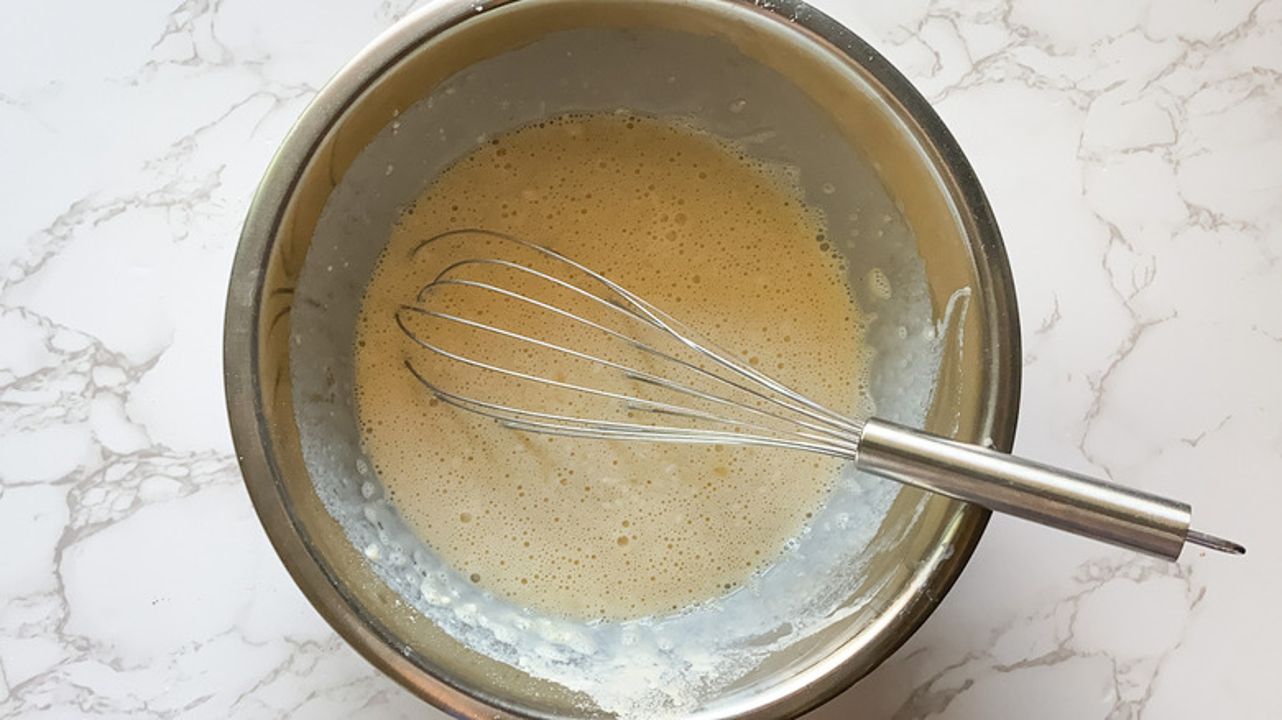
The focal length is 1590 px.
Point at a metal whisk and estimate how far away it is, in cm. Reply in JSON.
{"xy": [705, 393], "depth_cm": 47.3}
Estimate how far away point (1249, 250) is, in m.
0.480
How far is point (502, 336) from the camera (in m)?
0.484
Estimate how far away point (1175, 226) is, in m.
0.480
